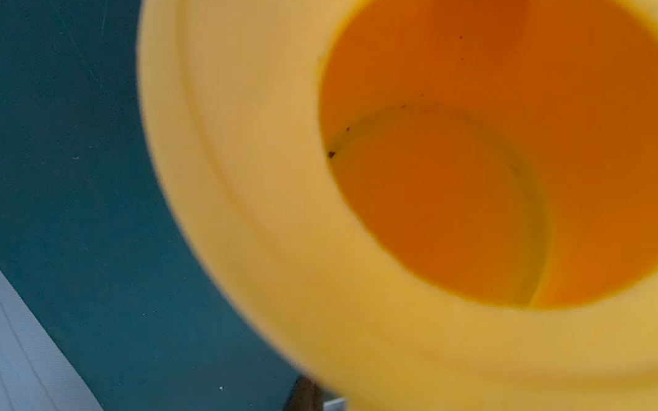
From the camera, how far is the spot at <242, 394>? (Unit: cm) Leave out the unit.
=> 35.8
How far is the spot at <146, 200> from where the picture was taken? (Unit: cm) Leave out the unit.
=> 31.4
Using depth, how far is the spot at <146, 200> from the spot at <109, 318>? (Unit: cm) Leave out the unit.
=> 12.8
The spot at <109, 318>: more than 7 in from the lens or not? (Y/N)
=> Y.
